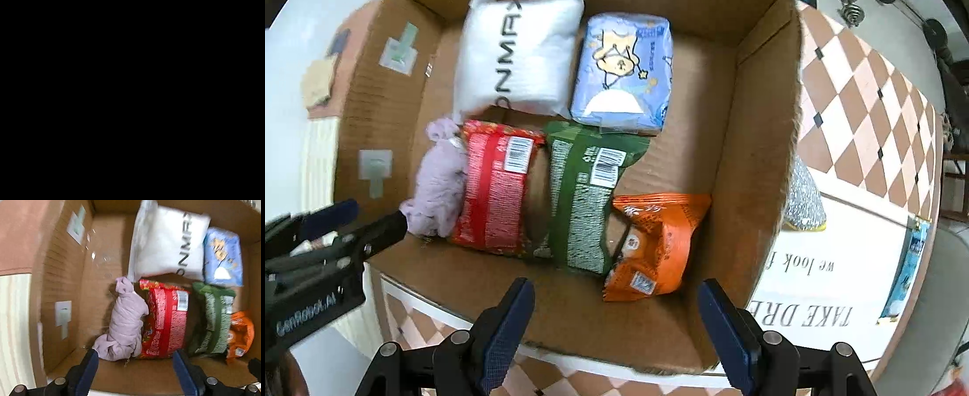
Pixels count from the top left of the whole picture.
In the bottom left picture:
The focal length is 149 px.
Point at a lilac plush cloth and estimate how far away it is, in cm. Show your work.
Location: (124, 324)
Edge pixels: (112, 361), (136, 293)
Size in pixels = √((136 - 112)² + (361 - 293)²) = 72 px
Actual size ≈ 9.7 cm
Depth = focal length · actual size / size in pixels = 149 · 9.7 / 72 = 20.1 cm
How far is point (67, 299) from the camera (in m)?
0.18
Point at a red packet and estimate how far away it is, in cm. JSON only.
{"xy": [165, 322], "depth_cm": 20.0}
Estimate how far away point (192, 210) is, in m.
0.18
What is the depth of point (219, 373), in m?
0.17
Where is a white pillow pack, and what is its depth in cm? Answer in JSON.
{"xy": [168, 244], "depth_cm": 16.9}
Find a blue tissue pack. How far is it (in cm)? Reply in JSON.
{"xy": [224, 259], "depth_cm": 20.5}
